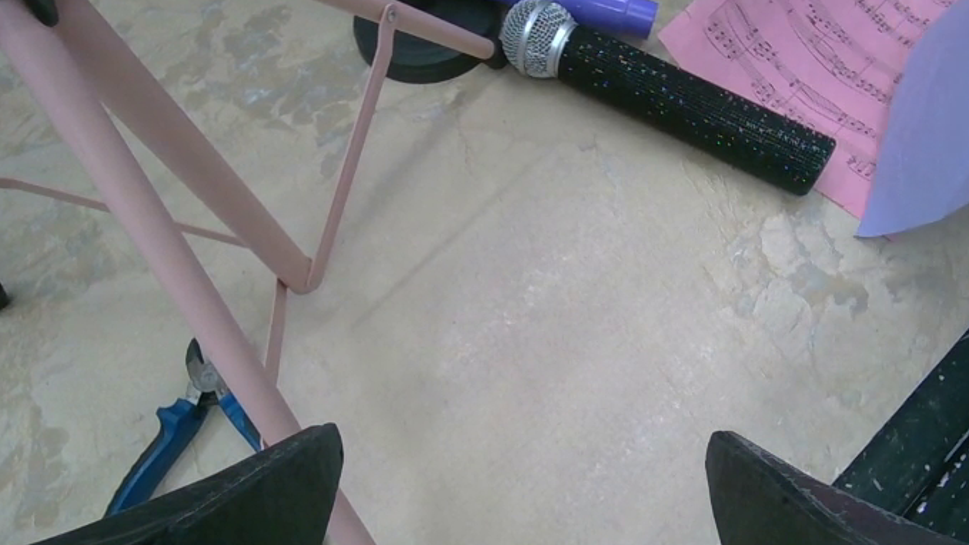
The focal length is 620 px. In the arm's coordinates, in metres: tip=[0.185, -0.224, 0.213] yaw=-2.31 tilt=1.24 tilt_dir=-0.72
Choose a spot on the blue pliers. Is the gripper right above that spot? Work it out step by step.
Blue pliers: at (170, 437)
Going straight down, the gripper lands at: (556, 530)
Offset right in the picture ≈ -0.215 m
Offset up in the picture ≈ 0.047 m
Picture right, in the arm's axes = (cos(yaw), sin(yaw)) = (cos(-2.31), sin(-2.31)) = (-0.674, -0.739)
Picture up, in the arm's axes = (-sin(yaw), cos(yaw)) = (0.739, -0.674)
Move = offset right × picture right + offset up × picture up = -0.215 × (-0.674, -0.739) + 0.047 × (0.739, -0.674) = (0.180, 0.127) m
Goal = tip + move = (0.185, -0.224) + (0.180, 0.127) = (0.365, -0.097) m
Distance to move = √(0.180² + 0.127²) = 0.220 m
Lined up (within 0.02 m)? 0.220 ≥ 0.02, so no
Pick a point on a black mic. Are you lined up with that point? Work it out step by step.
Black mic: at (684, 93)
Going straight down, the gripper lands at: (556, 530)
Offset right in the picture ≈ 0.084 m
Offset up in the picture ≈ 0.261 m
Picture right, in the arm's axes = (cos(yaw), sin(yaw)) = (cos(-2.31), sin(-2.31)) = (-0.674, -0.739)
Picture up, in the arm's axes = (-sin(yaw), cos(yaw)) = (0.739, -0.674)
Move = offset right × picture right + offset up × picture up = 0.084 × (-0.674, -0.739) + 0.261 × (0.739, -0.674) = (0.136, -0.238) m
Goal = tip + move = (0.185, -0.224) + (0.136, -0.238) = (0.321, -0.462) m
Distance to move = √(0.136² + (-0.238)²) = 0.274 m
Lined up (within 0.02 m)? 0.274 ≥ 0.02, so no
